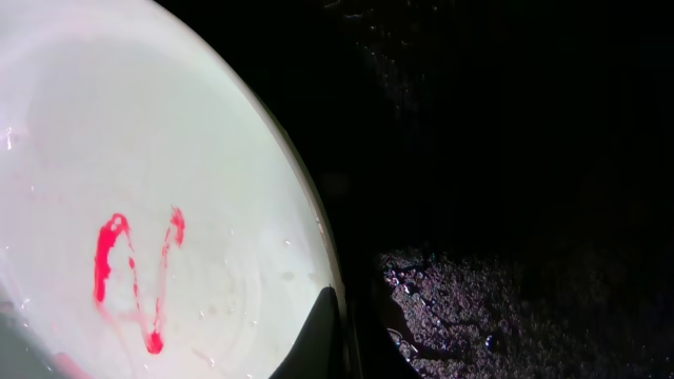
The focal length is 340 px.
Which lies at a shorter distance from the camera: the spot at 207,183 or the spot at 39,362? The spot at 207,183.
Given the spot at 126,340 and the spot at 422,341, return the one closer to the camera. The spot at 422,341.
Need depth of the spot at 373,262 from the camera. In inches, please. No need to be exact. 5 inches.
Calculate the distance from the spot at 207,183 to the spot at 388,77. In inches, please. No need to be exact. 3 inches.
